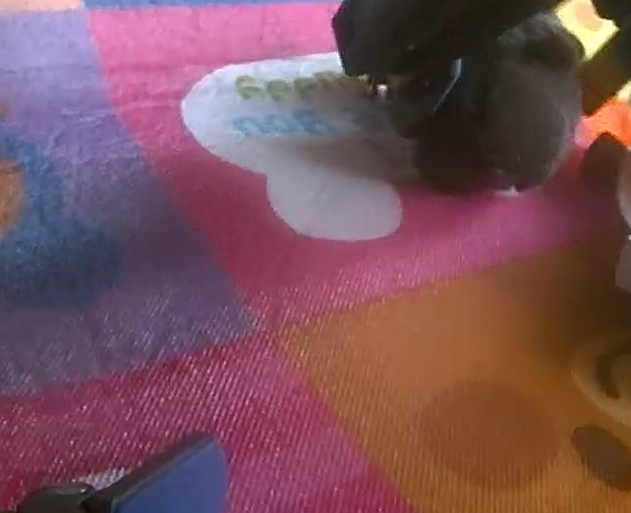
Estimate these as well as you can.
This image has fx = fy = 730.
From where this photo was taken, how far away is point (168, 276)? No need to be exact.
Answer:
0.21 m.
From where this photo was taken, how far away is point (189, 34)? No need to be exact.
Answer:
0.33 m.
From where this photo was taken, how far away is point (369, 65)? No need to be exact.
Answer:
0.20 m.
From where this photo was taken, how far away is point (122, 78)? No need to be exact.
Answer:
0.30 m.
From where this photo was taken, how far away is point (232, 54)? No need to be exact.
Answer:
0.33 m.
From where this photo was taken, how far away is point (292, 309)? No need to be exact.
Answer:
0.21 m.
